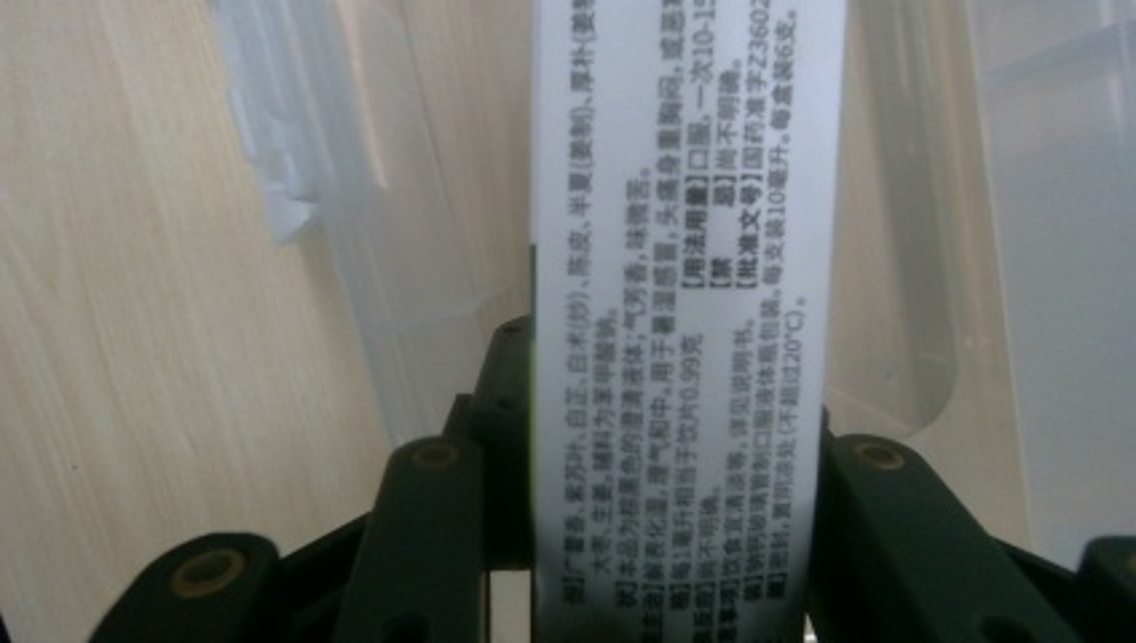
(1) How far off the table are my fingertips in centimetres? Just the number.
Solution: 11.0
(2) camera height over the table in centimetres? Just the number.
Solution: 22.0
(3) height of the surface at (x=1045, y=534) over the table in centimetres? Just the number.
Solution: 0.0
